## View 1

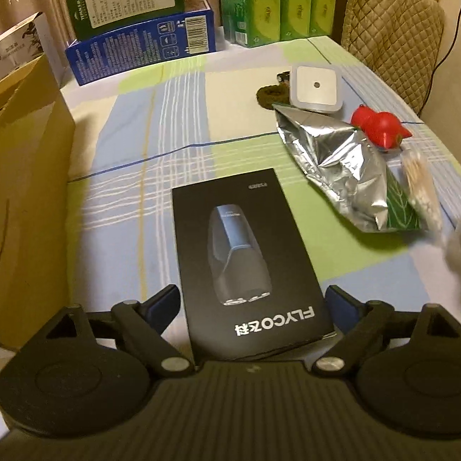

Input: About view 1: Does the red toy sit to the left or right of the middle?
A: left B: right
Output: B: right
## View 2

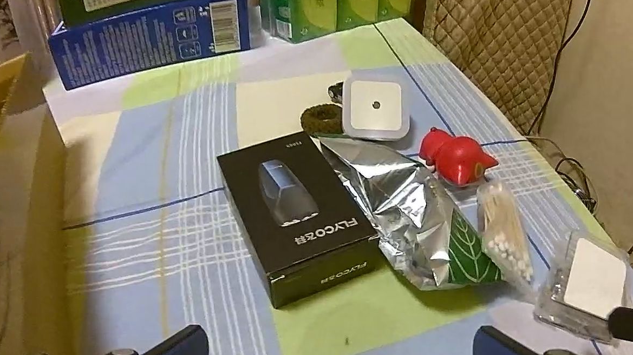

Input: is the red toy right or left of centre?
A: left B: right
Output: B: right
